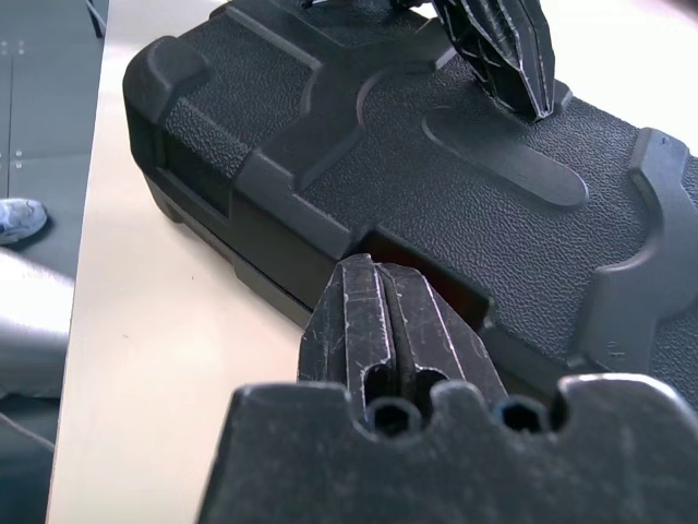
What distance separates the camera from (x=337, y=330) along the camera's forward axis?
7.1 centimetres

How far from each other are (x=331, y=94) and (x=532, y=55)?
7.7 centimetres

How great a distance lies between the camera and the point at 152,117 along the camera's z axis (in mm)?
140

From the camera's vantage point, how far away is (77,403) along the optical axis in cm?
14.9

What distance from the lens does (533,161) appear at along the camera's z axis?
0.15 m

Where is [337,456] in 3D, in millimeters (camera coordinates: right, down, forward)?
(-1, 21, 45)

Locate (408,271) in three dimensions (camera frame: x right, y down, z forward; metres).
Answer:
(0.015, 0.002, 0.099)

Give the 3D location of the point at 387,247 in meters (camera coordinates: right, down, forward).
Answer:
(0.012, -0.004, 0.113)

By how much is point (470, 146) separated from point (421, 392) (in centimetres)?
10.6

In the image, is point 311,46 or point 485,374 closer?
point 485,374

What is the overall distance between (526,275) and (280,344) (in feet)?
0.31

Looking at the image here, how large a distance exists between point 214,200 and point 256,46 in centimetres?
6.0

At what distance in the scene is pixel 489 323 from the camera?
0.355ft

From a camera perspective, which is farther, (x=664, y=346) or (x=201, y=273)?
(x=201, y=273)

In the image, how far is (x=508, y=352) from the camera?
0.11 m

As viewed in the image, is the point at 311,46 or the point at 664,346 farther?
the point at 311,46

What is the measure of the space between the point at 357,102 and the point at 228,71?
0.05 m

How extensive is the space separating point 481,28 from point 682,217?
3.62 inches

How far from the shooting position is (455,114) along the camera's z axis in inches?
6.11

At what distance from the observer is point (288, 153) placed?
130mm

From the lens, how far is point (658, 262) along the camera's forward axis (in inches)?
4.89

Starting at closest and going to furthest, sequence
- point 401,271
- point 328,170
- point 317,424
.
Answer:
point 317,424
point 401,271
point 328,170

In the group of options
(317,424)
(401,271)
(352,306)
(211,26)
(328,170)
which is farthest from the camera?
(211,26)
